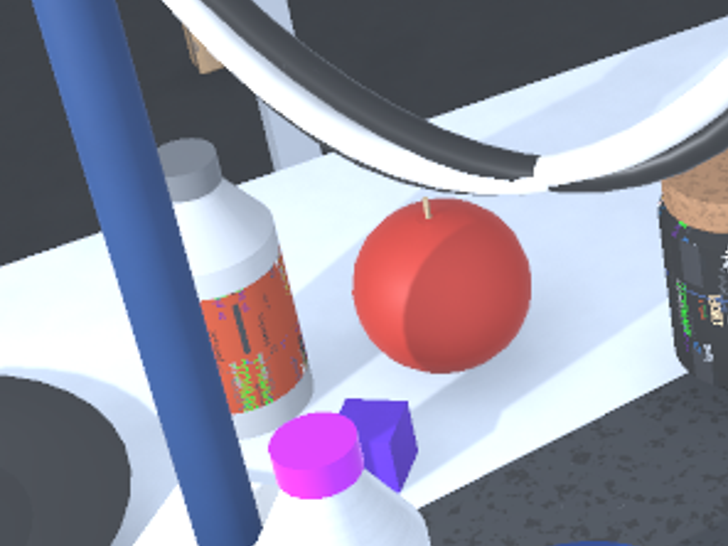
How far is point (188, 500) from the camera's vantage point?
93.6 centimetres

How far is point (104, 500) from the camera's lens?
39.21 inches

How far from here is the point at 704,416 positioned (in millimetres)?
988

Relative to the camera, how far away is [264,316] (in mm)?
1007

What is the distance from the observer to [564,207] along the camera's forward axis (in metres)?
1.14

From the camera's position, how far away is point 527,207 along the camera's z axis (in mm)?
1148

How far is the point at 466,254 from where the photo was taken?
39.52 inches

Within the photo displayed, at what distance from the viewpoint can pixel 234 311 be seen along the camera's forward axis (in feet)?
3.27
